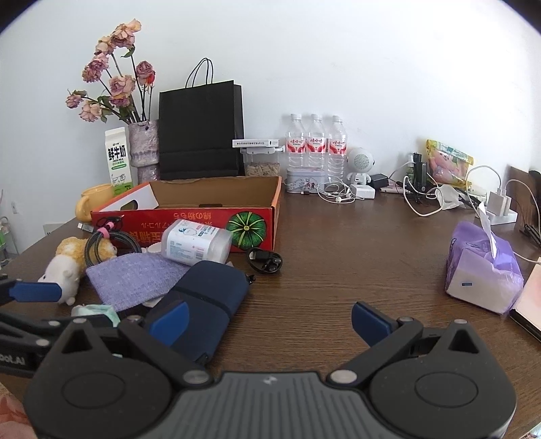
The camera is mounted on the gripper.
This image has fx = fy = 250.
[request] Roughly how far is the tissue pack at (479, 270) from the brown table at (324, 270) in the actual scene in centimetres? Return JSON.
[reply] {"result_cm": 20.5}
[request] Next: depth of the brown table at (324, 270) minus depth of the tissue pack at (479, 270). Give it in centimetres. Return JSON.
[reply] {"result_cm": 11.1}
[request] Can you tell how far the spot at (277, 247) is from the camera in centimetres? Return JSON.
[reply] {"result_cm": 38.8}
